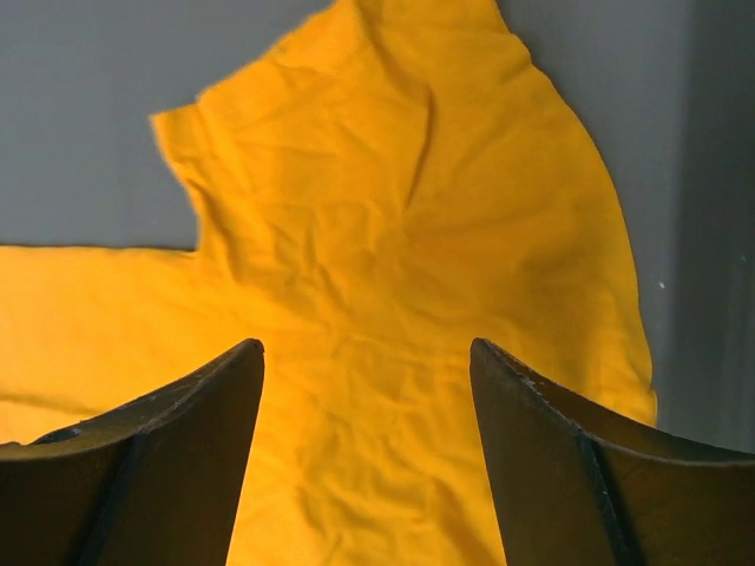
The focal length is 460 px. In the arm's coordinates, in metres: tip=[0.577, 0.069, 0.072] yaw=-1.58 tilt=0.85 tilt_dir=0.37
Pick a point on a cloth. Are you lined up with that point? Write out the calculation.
Cloth: pixel (402, 195)
Spot straight below the gripper: (401, 330)
Gap right in the image ≈ 0.000 m
Gap up in the image ≈ 0.052 m
Image right, in the arm's axes = (cos(yaw), sin(yaw)) = (cos(-1.58), sin(-1.58)) = (-0.009, -1.000)
Image up, in the arm's axes = (-sin(yaw), cos(yaw)) = (1.000, -0.009)
Move = gap right * image right + gap up * image up = 0.000 * (-0.009, -1.000) + 0.052 * (1.000, -0.009) = (0.052, 0.000) m
Goal = tip + move = (0.577, 0.069) + (0.052, 0.000) = (0.629, 0.069) m
Length of the move = sqrt(0.052^2 + 0.000^2) = 0.052 m
Lined up (within 0.02 m)? 0.052 >= 0.02, so no
